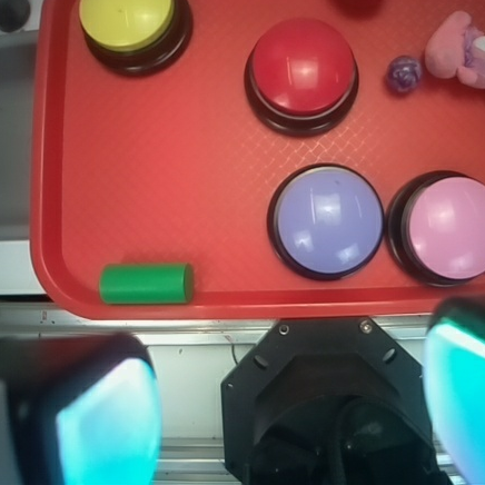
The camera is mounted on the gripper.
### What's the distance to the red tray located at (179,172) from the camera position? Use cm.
28.6 cm, roughly.

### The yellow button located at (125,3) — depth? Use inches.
10.3 in.

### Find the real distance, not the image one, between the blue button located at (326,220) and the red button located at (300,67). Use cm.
roughly 10.7 cm

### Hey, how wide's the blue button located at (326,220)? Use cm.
8.0 cm or so.

